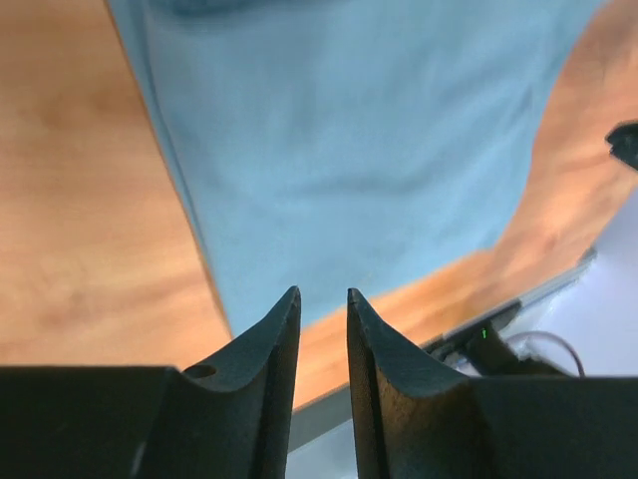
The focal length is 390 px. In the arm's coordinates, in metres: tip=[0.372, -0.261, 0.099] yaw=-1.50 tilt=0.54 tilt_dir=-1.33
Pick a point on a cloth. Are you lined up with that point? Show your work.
Cloth: at (346, 140)
Going straight down, the gripper lands at: (243, 187)
Offset right in the picture ≈ 0.056 m
Offset up in the picture ≈ 0.014 m
Picture right, in the arm's axes = (cos(yaw), sin(yaw)) = (cos(-1.50), sin(-1.50)) = (0.071, -0.997)
Picture up, in the arm's axes = (-sin(yaw), cos(yaw)) = (0.997, 0.071)
Move = offset right × picture right + offset up × picture up = 0.056 × (0.071, -0.997) + 0.014 × (0.997, 0.071) = (0.018, -0.055) m
New position = tip + move = (0.372, -0.261) + (0.018, -0.055) = (0.390, -0.316) m
Distance to move = √(0.018² + (-0.055)²) = 0.058 m
Lined up (within 0.02 m)? 0.058 ≥ 0.02, so no
